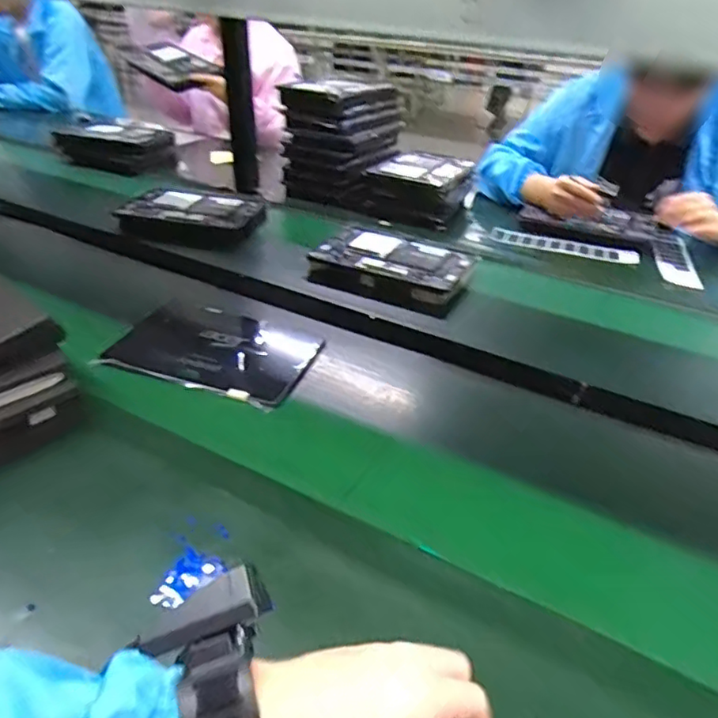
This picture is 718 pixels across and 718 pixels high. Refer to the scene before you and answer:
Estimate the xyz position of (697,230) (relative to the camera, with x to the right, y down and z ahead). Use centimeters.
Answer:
(60.7, -23.0, 105.2)

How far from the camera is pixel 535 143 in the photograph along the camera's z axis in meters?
1.359

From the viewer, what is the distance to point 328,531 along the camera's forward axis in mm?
533

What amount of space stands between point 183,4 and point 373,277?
0.635m

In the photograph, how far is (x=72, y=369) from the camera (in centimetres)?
63.4

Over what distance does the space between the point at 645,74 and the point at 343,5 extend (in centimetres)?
99.7

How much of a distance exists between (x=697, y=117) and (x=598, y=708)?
118.2 cm

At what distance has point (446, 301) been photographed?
0.931 meters

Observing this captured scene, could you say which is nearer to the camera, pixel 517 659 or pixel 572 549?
pixel 517 659

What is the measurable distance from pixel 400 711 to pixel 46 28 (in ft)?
6.379

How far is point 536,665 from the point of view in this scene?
0.444 m

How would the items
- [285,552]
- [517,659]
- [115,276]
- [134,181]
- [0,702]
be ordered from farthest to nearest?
[134,181]
[115,276]
[285,552]
[517,659]
[0,702]

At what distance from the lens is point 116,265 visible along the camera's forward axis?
111.7 cm

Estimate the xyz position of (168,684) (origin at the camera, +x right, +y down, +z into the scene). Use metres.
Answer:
(-0.095, 0.163, 0.294)

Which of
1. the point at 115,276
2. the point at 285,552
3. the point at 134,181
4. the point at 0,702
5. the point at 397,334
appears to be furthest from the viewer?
the point at 134,181

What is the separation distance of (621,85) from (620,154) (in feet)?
0.531

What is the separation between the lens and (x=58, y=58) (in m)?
1.822

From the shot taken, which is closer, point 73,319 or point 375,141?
point 73,319

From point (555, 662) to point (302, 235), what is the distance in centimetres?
95.0

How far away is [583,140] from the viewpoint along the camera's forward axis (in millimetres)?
1298

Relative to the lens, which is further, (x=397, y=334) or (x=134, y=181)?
(x=134, y=181)

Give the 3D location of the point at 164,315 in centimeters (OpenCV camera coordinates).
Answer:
(-28.3, -6.4, 85.7)

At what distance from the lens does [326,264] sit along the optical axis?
38.39 inches
